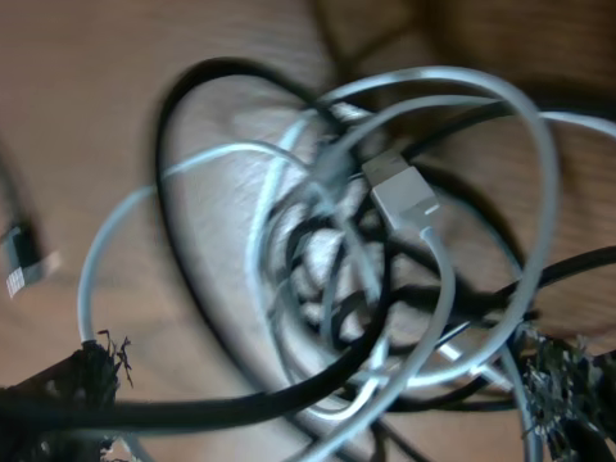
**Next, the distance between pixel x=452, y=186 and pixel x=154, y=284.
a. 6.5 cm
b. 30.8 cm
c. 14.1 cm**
c

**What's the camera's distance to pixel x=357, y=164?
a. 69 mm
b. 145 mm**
b

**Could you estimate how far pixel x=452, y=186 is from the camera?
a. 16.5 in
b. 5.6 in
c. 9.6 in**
b

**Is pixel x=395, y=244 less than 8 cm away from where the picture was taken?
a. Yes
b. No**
b

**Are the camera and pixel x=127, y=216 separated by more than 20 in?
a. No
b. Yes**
a

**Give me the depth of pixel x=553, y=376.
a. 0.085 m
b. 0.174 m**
a

